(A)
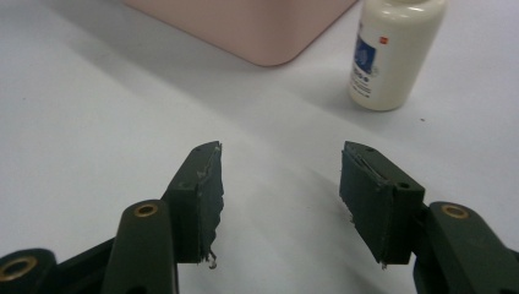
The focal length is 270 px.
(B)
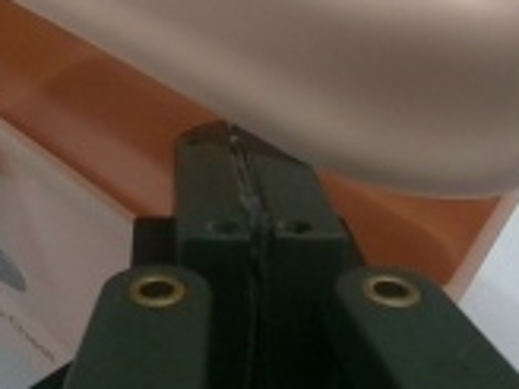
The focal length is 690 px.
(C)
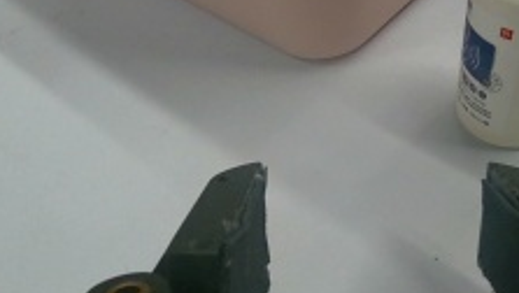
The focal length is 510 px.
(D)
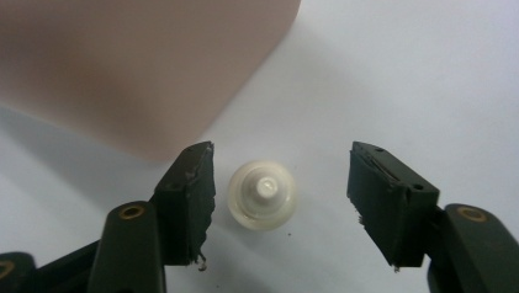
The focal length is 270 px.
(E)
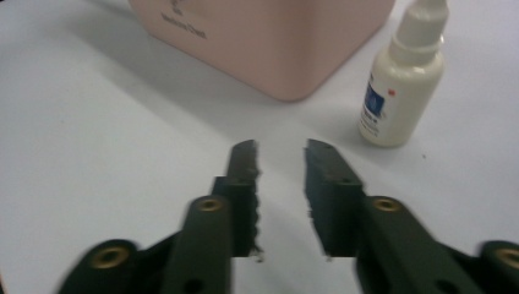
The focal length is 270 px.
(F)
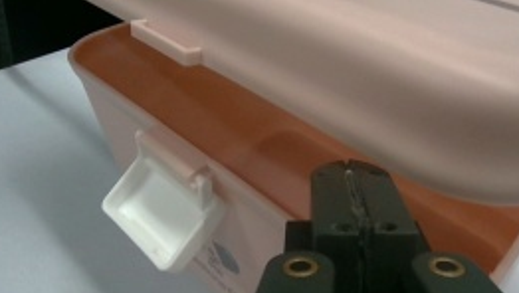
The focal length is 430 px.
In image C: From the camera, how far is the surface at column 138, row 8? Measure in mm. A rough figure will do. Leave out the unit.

224

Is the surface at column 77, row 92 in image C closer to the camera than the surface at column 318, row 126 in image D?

No

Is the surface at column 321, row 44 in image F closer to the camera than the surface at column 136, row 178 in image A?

Yes

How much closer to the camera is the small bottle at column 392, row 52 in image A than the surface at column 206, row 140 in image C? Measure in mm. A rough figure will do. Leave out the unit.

60

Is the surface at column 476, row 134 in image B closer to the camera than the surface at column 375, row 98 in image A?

Yes

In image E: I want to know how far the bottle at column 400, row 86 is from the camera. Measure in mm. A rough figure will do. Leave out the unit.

123

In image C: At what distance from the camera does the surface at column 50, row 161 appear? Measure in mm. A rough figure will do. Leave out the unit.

180

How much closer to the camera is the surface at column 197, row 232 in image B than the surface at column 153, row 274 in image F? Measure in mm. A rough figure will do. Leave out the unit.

189

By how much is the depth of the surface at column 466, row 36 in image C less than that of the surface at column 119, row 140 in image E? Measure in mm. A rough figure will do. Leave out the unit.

66

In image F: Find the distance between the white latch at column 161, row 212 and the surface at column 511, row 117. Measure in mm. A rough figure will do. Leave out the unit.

128

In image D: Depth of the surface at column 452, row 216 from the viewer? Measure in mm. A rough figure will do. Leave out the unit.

65

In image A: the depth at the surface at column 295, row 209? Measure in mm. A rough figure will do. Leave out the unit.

117

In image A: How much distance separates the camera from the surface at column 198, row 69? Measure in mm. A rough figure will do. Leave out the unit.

181

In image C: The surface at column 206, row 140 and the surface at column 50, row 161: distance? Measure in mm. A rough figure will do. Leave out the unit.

54

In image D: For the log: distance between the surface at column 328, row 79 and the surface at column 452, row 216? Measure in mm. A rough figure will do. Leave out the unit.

128

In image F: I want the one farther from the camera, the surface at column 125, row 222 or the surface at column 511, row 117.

surface at column 125, row 222

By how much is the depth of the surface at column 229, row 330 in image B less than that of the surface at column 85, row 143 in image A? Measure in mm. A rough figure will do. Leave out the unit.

79

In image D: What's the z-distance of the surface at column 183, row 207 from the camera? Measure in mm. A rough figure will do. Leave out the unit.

70

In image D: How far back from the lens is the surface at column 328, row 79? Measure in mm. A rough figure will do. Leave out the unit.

178

